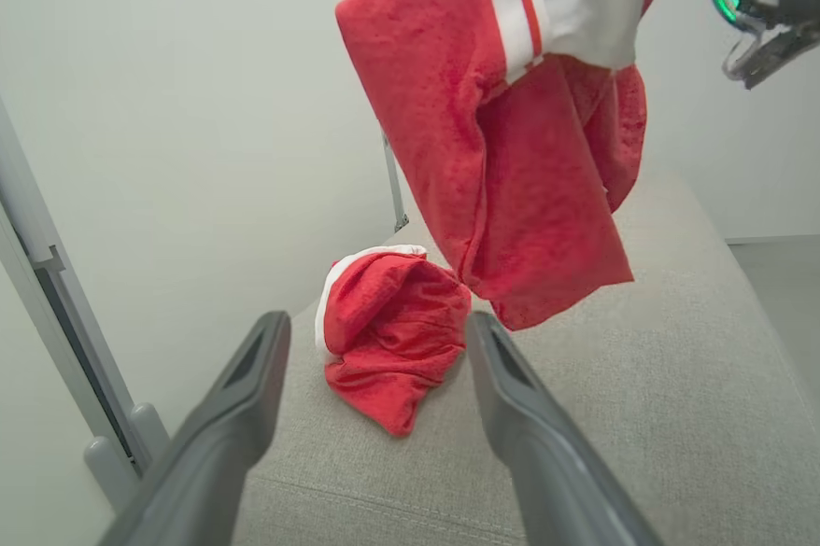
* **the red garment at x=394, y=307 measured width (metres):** 0.121
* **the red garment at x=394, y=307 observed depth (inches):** 15.0
